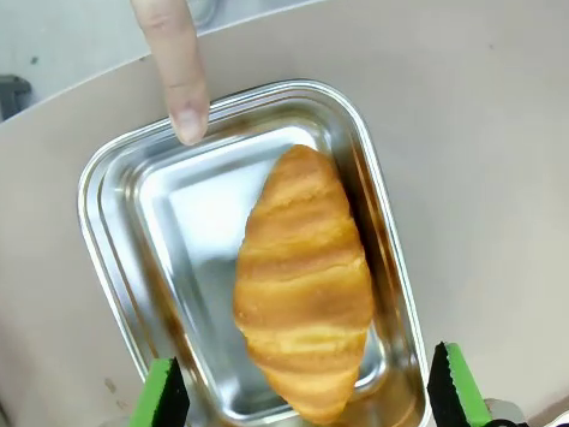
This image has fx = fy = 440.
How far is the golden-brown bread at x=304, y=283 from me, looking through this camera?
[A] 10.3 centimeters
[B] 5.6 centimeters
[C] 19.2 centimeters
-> C
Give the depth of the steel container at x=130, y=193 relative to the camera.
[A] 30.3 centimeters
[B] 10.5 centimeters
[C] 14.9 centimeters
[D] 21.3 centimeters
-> D
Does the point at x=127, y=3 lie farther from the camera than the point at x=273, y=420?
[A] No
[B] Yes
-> B
